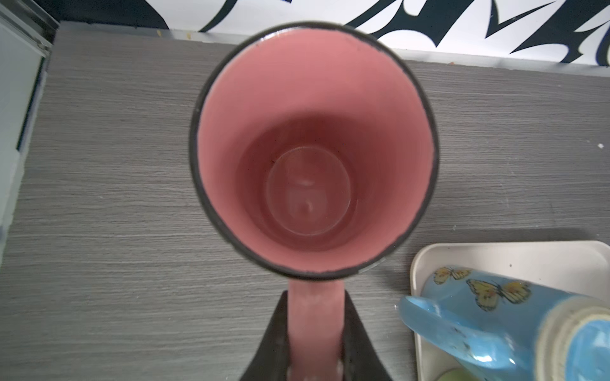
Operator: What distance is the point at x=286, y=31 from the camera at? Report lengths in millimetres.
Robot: Looks like 80 millimetres.
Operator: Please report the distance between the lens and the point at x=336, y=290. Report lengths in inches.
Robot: Its depth is about 3.0 inches.
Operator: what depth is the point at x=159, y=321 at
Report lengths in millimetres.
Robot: Somewhere near 206 millimetres.
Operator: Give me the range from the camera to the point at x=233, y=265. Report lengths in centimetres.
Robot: 22.2 centimetres.
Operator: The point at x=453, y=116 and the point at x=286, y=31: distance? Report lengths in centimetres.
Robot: Straight line: 28.8 centimetres.
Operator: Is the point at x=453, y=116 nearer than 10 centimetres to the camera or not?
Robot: no
